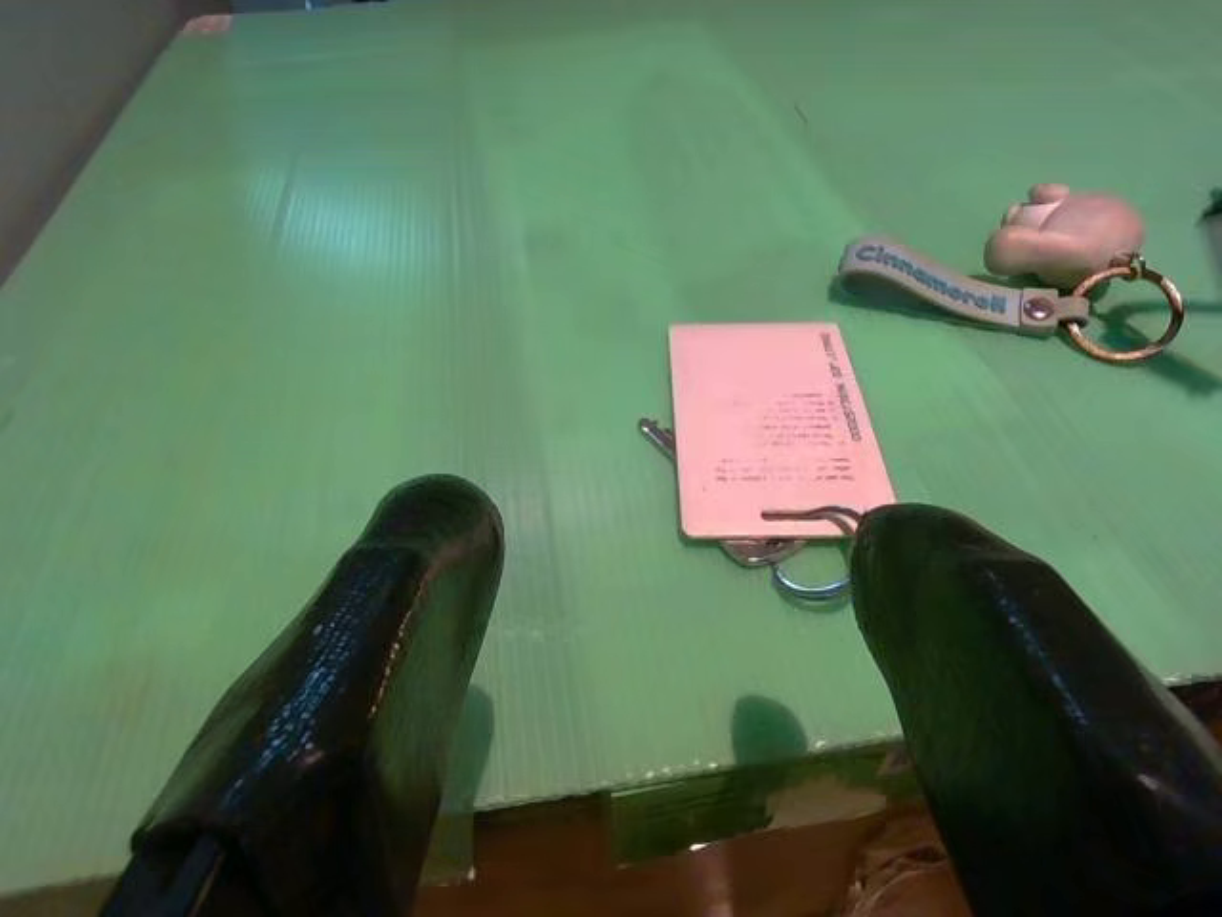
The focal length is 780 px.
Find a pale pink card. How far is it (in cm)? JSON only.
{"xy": [776, 426], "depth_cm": 19.7}
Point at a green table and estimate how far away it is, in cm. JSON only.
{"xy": [344, 249], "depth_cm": 26.2}
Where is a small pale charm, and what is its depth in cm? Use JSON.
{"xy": [1062, 230], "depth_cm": 23.0}
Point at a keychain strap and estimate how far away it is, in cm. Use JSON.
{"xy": [932, 285], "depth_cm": 23.0}
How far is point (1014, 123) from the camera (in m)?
0.329
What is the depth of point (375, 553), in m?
0.076
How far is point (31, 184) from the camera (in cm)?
30.0
